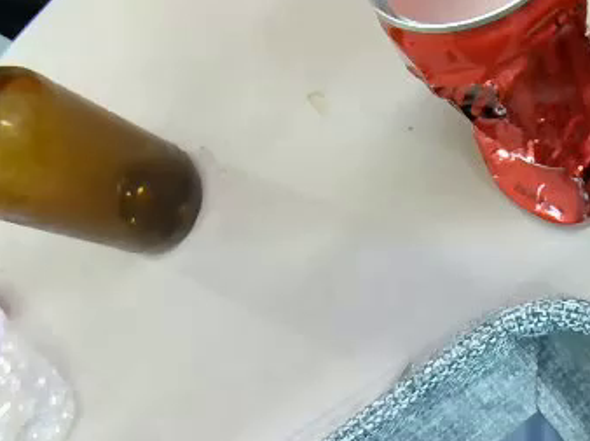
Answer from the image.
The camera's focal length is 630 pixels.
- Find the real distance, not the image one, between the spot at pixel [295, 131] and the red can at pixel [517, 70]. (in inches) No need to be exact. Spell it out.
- six inches
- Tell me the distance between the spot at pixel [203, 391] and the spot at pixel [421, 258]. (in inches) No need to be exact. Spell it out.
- four inches
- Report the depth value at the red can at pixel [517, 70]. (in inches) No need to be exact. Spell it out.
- six inches
